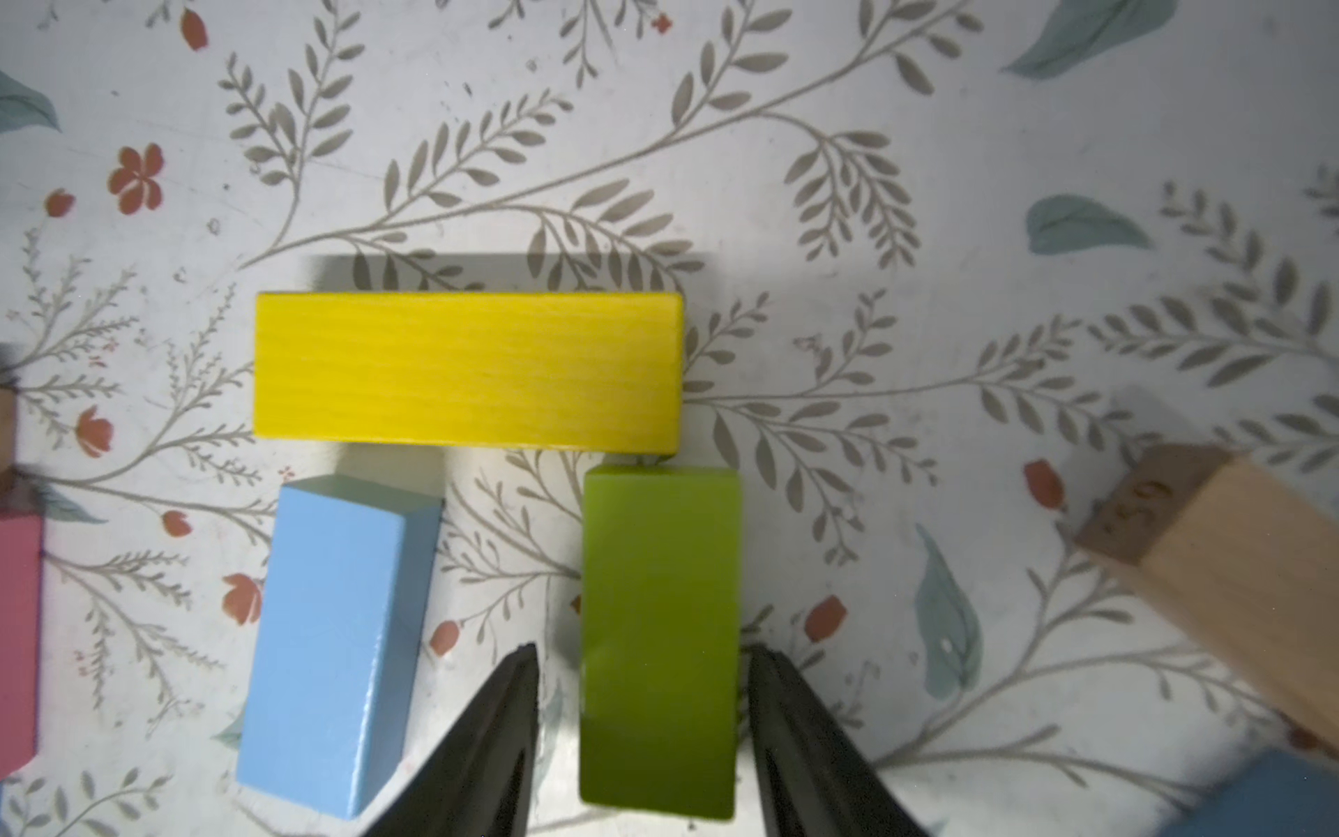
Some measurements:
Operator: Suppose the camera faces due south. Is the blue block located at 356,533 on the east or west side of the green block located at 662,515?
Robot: east
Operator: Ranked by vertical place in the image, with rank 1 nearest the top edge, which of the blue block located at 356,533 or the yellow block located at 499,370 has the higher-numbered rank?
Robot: the blue block
